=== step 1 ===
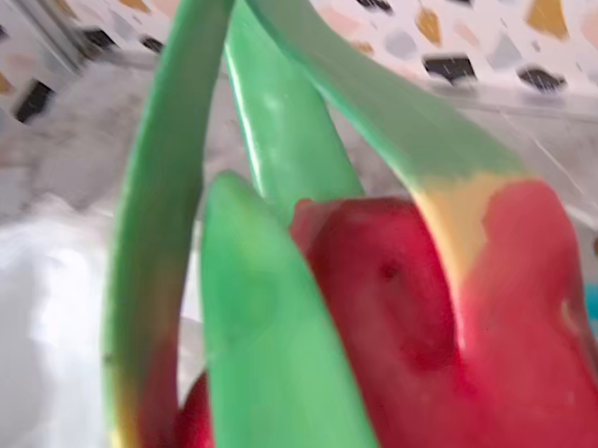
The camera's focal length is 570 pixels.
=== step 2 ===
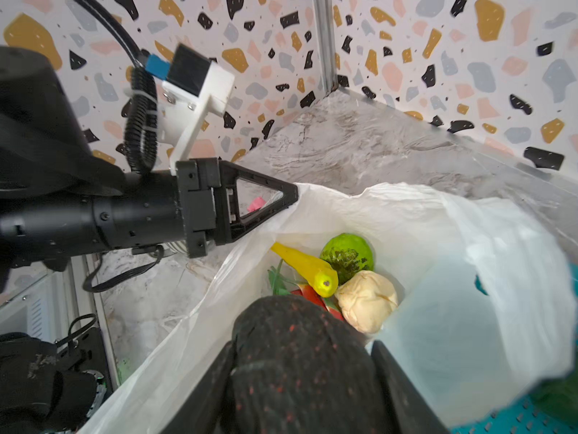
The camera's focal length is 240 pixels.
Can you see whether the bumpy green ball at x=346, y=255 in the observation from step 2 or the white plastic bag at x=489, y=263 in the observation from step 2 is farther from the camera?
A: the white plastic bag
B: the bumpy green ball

B

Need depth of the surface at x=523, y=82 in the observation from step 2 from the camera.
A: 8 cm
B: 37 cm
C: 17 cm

B

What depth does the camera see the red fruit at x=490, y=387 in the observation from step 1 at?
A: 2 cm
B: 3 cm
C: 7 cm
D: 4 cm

C

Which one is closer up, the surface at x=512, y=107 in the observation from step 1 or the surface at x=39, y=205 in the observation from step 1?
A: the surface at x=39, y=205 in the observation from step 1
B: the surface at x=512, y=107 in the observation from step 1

B

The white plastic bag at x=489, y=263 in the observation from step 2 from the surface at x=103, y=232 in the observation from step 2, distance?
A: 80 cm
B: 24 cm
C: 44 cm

B

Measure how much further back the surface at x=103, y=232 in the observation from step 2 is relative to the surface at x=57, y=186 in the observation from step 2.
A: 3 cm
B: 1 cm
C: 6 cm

A

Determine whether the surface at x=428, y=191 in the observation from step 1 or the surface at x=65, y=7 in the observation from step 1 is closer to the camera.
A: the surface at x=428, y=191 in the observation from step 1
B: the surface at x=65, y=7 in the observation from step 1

A

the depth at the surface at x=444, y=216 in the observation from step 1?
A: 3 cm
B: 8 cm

B

